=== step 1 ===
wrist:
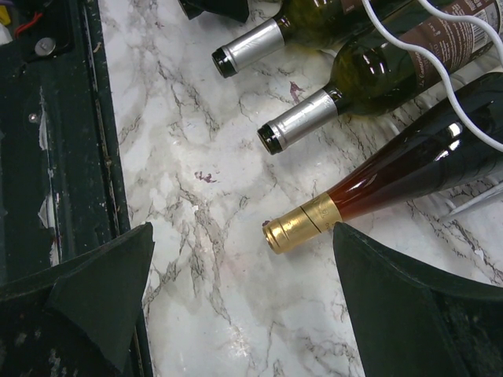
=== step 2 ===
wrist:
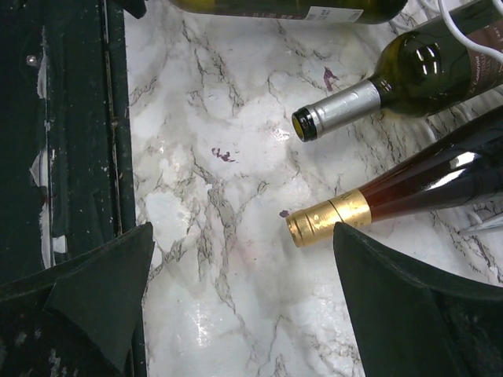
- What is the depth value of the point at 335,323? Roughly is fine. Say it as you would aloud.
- Ten inches
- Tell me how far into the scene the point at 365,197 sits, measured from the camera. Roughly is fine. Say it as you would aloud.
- Nine inches
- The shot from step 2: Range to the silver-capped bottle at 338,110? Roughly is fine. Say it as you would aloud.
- Ten inches
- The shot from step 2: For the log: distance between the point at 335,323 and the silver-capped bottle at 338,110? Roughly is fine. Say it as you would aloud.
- Seven inches
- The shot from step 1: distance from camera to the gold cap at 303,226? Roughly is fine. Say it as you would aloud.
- Ten inches
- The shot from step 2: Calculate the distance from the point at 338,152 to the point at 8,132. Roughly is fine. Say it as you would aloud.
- Thirteen inches
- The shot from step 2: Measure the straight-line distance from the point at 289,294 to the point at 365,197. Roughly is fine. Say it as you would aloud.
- Four inches
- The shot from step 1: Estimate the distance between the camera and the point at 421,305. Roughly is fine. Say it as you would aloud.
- Three inches
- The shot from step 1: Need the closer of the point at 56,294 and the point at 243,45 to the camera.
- The point at 56,294
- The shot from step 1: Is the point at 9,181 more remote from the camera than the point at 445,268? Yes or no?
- Yes
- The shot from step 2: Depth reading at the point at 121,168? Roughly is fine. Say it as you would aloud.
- Twelve inches
